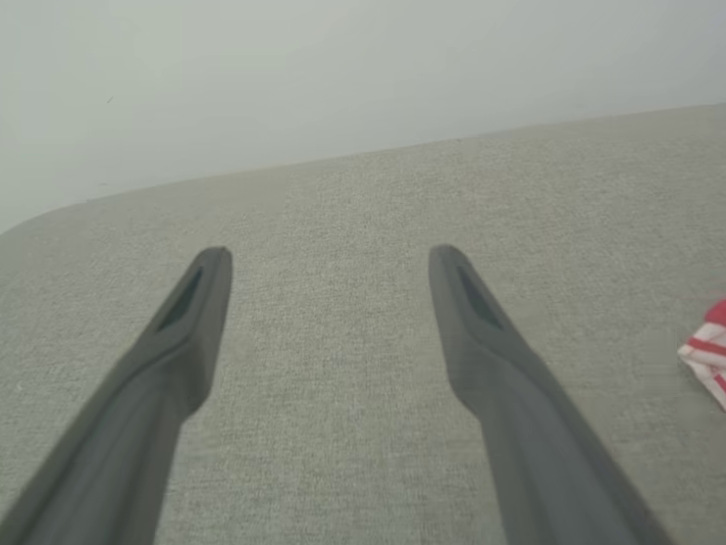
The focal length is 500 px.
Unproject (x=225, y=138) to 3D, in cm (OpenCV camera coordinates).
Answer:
(-17.9, -17.7, 63.8)

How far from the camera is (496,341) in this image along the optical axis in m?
0.08

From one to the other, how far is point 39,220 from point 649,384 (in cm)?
51.3

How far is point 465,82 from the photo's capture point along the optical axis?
0.58 metres

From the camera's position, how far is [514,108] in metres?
0.60

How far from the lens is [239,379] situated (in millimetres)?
246

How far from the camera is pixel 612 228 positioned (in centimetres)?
28.3

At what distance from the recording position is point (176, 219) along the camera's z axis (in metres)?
0.40

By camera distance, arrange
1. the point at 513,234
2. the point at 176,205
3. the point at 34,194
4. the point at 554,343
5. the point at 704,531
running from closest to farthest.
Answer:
the point at 704,531
the point at 554,343
the point at 513,234
the point at 176,205
the point at 34,194

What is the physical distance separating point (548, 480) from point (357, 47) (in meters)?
0.58

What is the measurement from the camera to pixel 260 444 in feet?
0.71

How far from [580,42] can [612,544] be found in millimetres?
623

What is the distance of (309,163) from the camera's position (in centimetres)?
44.3

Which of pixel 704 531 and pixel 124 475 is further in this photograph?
pixel 704 531

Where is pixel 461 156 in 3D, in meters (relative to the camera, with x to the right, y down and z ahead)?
(0.081, -0.095, 0.401)

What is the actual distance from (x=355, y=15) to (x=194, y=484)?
1.666 ft

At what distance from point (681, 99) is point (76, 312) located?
26.72 inches

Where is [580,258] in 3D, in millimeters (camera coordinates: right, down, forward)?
(117, -8, 269)

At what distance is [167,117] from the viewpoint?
2.047 feet

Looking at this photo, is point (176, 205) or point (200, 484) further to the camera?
point (176, 205)

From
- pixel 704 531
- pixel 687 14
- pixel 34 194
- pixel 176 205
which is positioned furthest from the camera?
pixel 34 194

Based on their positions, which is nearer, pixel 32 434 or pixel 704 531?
pixel 704 531

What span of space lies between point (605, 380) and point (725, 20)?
1.833ft
